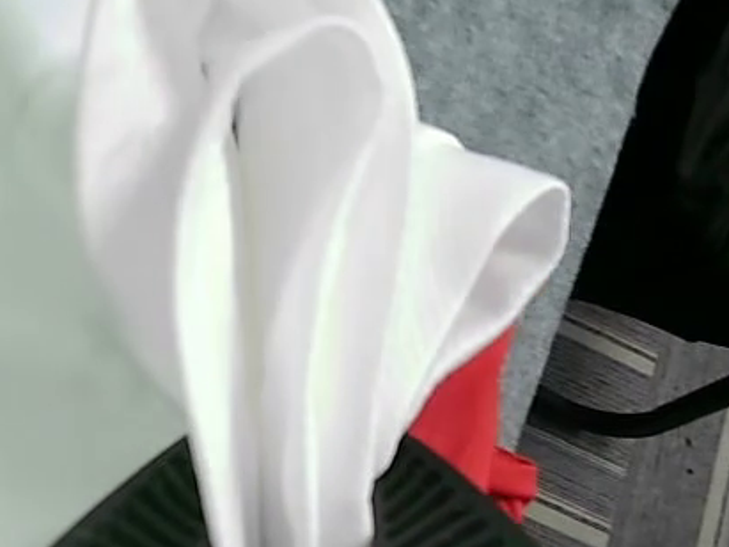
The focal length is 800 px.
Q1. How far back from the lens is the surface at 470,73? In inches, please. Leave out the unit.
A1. 10.8

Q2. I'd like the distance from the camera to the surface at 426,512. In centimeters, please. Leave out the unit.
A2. 9.9

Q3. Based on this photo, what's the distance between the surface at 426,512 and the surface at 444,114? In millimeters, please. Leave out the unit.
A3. 189

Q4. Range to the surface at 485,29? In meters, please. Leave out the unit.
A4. 0.280

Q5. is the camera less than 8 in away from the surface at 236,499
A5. Yes

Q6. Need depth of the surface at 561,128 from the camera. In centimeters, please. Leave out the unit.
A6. 27.7

